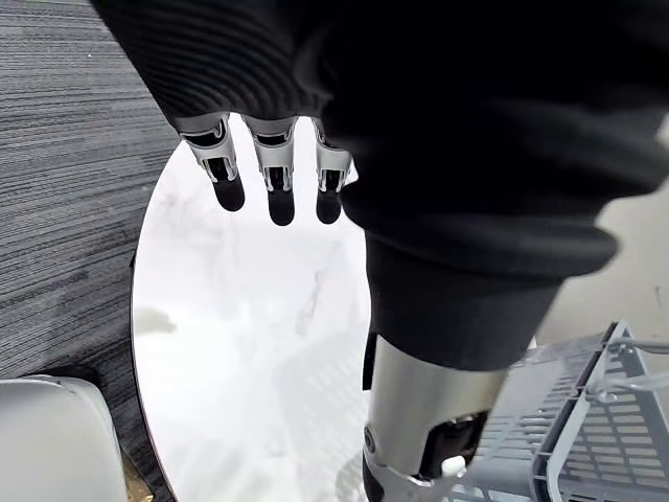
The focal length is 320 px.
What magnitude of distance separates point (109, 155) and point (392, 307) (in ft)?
2.538

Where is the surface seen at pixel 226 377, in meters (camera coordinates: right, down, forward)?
(-0.094, 0.095, 0.258)

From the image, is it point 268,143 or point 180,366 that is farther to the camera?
point 180,366

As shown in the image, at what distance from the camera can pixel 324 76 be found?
6.3cm

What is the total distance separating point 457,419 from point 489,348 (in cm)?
2.1

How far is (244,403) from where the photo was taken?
26.1 centimetres

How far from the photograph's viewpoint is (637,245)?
0.614 meters

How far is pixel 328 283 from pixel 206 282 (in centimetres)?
13.3

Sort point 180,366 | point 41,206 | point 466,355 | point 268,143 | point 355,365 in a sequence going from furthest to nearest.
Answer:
1. point 41,206
2. point 355,365
3. point 180,366
4. point 268,143
5. point 466,355

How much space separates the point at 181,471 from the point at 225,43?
10.16 inches

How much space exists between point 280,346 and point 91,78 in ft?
2.436

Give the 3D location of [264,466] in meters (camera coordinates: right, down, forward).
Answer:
(-0.062, 0.166, 0.256)

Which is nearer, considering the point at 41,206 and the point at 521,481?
the point at 521,481

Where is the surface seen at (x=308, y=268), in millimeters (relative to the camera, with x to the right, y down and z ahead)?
(-37, 8, 347)

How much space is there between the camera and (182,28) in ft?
0.207

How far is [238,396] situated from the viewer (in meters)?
0.260

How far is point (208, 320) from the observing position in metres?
0.263

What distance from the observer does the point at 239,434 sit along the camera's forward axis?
251mm

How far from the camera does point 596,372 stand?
28.8cm

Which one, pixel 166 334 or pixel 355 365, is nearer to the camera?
pixel 166 334

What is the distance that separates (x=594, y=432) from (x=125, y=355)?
31.09 inches

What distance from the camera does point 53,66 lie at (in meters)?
0.619

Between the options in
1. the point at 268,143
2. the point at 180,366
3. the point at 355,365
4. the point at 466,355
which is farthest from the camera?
the point at 355,365
